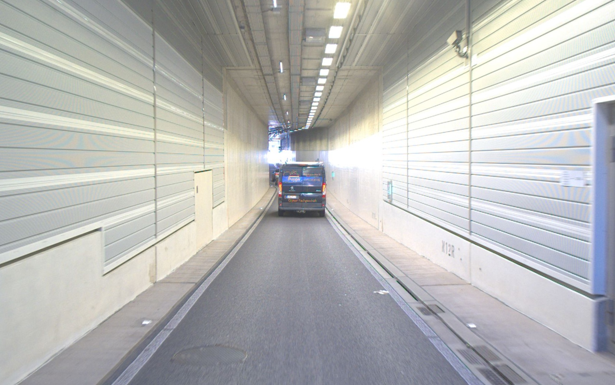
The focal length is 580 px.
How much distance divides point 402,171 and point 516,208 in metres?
7.58

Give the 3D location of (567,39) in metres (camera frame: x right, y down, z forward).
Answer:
(2.63, -1.47, 5.88)

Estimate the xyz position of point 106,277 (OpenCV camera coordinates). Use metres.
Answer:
(-2.24, 0.90, 6.53)

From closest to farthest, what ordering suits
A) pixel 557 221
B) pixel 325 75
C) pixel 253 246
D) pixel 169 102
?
pixel 557 221 → pixel 169 102 → pixel 253 246 → pixel 325 75

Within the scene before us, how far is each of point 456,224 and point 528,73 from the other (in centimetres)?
365

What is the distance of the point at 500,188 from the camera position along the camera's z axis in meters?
7.80

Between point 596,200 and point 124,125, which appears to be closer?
point 596,200

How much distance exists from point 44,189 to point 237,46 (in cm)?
1056

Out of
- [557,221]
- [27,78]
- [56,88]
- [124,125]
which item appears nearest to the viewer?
[27,78]

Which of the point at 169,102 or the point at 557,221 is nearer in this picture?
the point at 557,221

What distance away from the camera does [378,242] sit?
1551 cm

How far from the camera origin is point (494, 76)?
801cm

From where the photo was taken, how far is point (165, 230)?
9.51 meters

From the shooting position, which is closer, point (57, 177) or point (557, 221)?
point (57, 177)

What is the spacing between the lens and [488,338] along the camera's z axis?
6.01 meters

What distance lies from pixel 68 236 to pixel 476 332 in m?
4.29

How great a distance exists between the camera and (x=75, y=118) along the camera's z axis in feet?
18.2

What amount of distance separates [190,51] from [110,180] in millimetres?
5866

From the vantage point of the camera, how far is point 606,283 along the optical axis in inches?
212

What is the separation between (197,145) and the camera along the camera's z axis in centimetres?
1271

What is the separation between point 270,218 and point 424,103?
1265cm

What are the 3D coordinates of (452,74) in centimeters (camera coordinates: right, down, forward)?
(251, -194, 1005)

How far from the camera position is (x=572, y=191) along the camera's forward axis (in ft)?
18.9
